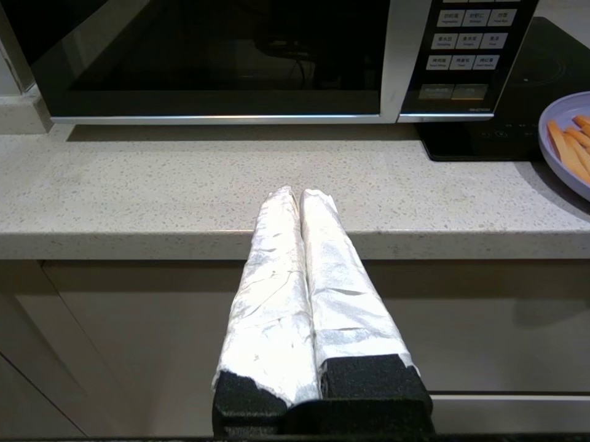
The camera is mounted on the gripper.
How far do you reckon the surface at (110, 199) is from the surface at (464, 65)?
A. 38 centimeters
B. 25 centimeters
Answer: A
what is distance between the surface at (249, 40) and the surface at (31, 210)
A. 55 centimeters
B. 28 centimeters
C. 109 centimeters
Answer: B
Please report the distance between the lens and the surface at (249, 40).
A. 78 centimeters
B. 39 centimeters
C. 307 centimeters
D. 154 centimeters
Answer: B
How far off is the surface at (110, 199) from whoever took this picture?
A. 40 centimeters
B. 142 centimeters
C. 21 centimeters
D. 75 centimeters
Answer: A
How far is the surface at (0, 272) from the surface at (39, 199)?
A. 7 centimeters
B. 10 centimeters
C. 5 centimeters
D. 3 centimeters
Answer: B
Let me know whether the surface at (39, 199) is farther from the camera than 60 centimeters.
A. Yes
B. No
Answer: B
